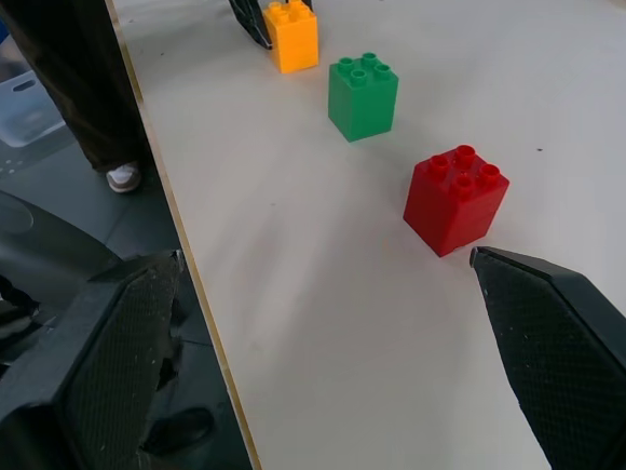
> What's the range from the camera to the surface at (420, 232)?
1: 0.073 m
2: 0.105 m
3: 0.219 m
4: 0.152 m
3
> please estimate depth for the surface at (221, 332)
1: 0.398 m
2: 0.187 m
2
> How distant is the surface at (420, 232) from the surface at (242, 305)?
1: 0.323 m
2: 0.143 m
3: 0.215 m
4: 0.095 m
4
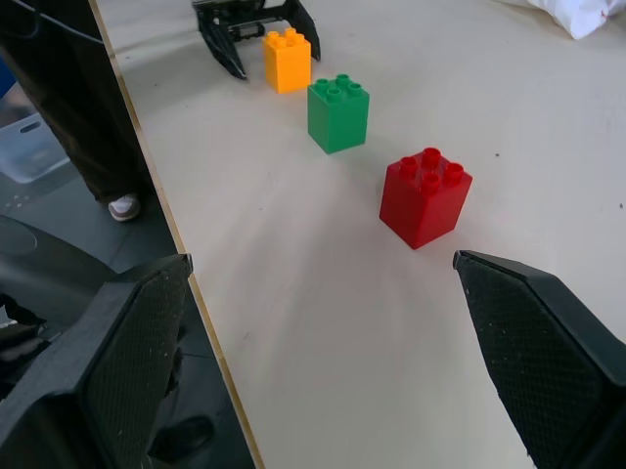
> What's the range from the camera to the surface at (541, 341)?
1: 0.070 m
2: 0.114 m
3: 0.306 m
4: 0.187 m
1
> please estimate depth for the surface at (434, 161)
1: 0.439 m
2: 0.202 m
2
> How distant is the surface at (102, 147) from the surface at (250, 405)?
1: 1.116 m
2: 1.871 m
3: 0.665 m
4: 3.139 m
1
